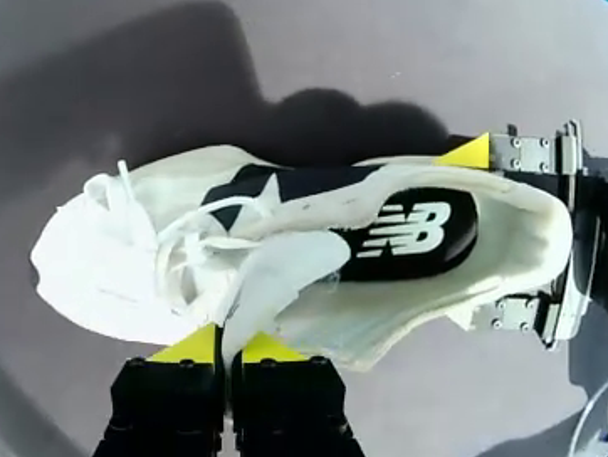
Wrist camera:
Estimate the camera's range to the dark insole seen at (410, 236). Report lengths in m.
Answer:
0.204 m.
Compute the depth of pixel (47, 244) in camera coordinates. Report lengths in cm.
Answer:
16.4 cm.
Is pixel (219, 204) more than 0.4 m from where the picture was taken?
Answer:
No.
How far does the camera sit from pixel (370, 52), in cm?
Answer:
22.4 cm.
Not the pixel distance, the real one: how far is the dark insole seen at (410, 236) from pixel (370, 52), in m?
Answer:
0.126 m.
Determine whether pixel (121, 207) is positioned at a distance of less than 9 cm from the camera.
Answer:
No.
